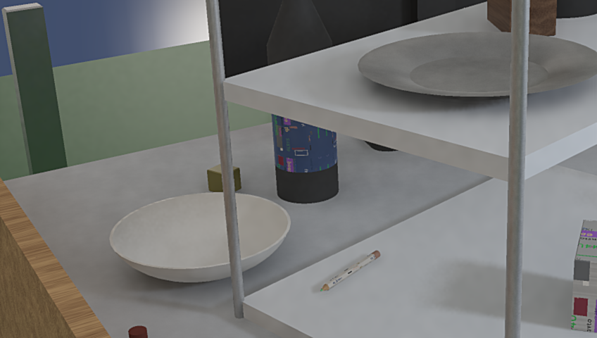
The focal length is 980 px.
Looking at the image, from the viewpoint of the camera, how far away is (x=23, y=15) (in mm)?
2427

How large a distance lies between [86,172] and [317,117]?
625 millimetres

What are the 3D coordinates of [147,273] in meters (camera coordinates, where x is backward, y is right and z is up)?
(-0.969, -0.149, -0.103)

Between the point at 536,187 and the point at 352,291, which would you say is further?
the point at 536,187

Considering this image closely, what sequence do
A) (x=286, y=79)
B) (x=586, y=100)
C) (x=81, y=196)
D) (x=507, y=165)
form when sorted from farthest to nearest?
(x=81, y=196) > (x=286, y=79) > (x=586, y=100) > (x=507, y=165)

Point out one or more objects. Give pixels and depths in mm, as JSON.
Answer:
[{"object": "plate", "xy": [476, 65], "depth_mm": 829}, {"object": "bowl", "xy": [198, 236], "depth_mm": 1088}]

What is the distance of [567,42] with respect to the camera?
2.751 ft

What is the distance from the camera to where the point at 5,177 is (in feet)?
12.27

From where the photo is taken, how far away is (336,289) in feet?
3.05

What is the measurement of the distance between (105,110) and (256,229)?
11.479ft

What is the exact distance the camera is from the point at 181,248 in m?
1.06

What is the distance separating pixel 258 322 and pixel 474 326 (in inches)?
7.82

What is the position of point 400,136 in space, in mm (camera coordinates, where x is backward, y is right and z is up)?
(-703, 73, 23)

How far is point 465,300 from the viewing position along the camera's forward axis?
898 millimetres

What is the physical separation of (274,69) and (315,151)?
0.952ft

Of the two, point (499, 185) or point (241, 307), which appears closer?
point (241, 307)

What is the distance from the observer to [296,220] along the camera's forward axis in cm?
112.5

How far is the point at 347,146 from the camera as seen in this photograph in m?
1.34
